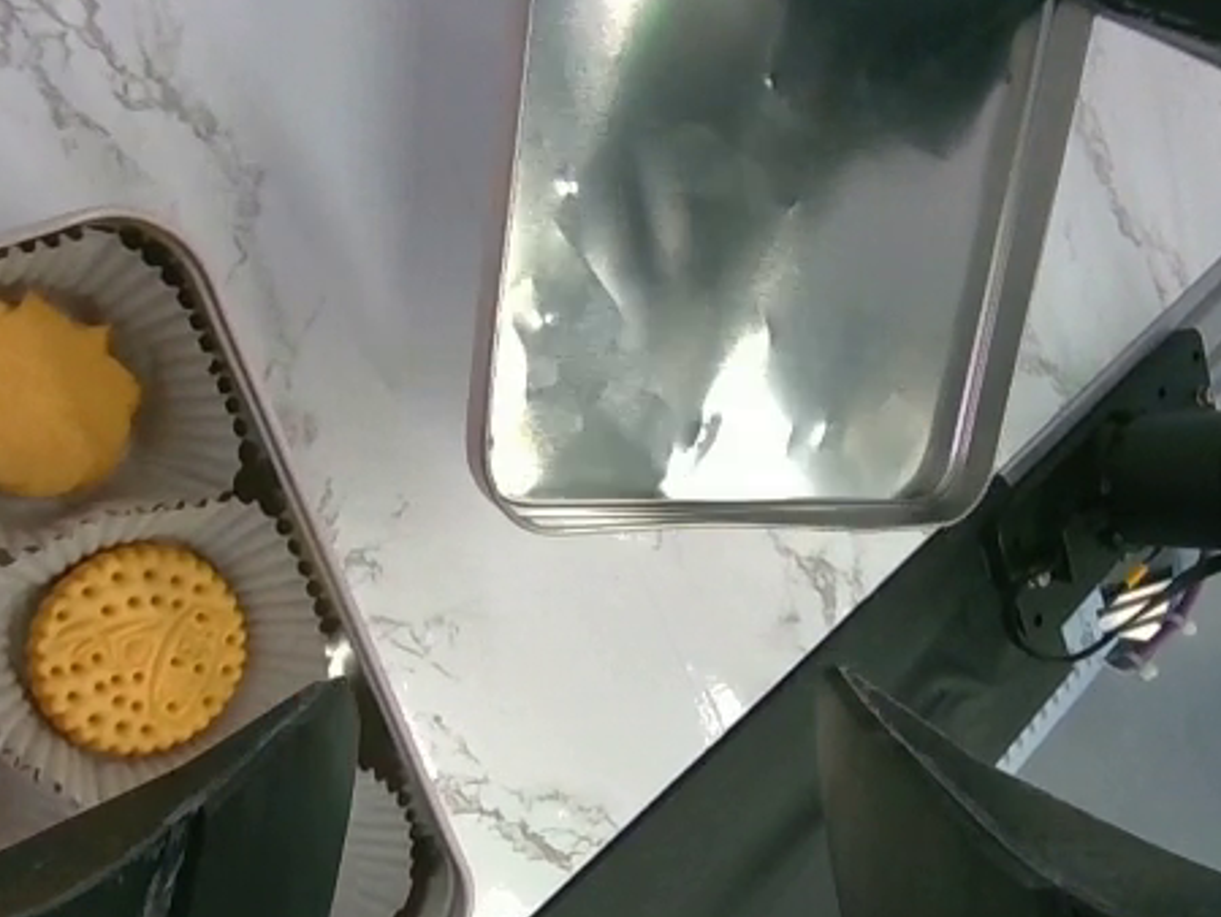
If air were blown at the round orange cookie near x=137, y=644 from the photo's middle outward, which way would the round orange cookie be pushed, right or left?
left
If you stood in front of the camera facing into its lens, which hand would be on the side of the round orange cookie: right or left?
right
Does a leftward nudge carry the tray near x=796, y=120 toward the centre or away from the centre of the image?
toward the centre
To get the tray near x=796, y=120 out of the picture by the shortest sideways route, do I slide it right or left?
right
